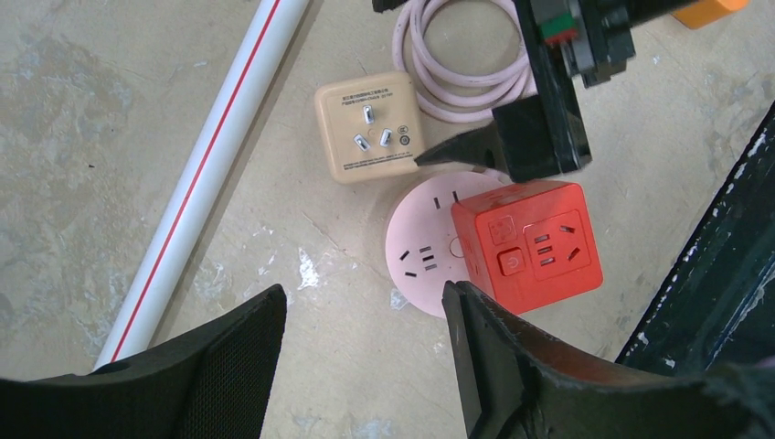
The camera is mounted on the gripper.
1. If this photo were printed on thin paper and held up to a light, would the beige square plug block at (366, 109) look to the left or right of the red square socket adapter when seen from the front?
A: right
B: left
B
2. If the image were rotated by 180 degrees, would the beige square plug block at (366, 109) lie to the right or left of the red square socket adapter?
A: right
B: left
A
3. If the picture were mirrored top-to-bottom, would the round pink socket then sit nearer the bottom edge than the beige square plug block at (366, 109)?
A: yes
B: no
B
